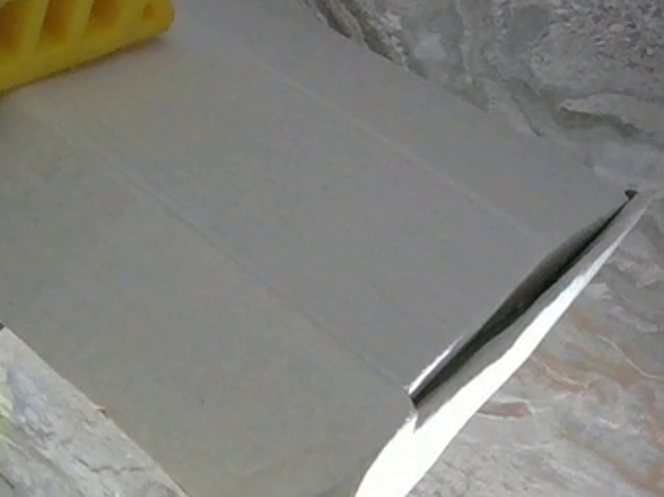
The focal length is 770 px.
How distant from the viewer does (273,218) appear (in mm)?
106

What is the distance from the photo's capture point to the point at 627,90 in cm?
20.9

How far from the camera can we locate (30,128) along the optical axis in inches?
4.28

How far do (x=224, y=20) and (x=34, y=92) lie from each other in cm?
4.3

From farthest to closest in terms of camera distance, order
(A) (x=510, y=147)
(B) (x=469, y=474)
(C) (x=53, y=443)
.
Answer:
(C) (x=53, y=443) → (B) (x=469, y=474) → (A) (x=510, y=147)

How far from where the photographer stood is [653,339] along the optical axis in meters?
0.23

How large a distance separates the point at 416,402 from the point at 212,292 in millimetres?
29

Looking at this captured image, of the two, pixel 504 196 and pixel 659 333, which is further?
pixel 659 333

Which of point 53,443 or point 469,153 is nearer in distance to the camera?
point 469,153

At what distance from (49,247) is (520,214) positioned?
0.07 meters

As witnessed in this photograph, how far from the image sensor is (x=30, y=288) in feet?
0.30

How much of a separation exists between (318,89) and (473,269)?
4.3cm

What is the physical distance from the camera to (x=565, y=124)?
0.22 metres

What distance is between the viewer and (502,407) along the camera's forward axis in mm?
256

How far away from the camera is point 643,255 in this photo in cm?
22.0

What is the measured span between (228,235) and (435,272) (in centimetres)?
2.9

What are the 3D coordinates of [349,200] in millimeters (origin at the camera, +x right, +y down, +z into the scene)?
(3, -7, 112)

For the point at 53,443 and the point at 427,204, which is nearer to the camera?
the point at 427,204

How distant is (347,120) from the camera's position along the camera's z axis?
0.13m

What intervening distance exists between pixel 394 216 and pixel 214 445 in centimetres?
4.5

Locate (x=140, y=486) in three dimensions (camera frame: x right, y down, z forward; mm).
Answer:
(-92, 114, 361)

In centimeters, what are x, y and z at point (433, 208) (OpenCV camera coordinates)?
(1.5, -0.6, 11.7)

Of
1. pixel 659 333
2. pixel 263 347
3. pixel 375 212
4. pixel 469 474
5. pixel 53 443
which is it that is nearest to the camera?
pixel 263 347
